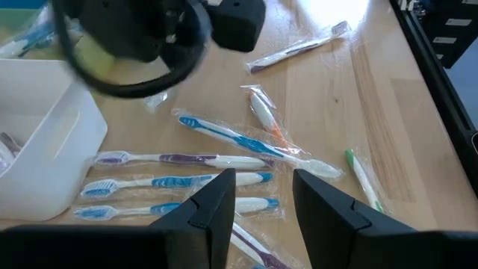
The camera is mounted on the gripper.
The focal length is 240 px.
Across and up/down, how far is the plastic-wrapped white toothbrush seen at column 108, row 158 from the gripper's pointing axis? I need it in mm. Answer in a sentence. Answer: Move the gripper 150 mm to the left and 52 mm down.
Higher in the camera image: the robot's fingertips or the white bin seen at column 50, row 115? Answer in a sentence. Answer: The white bin seen at column 50, row 115 is higher in the camera image.
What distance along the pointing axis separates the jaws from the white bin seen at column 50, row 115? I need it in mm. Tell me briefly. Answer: 95 mm ahead.
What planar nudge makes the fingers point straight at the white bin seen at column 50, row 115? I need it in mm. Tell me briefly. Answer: 168 mm to the left and 4 mm up.
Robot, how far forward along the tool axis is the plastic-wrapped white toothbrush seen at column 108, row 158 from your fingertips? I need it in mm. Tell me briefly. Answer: Around 134 mm to go.
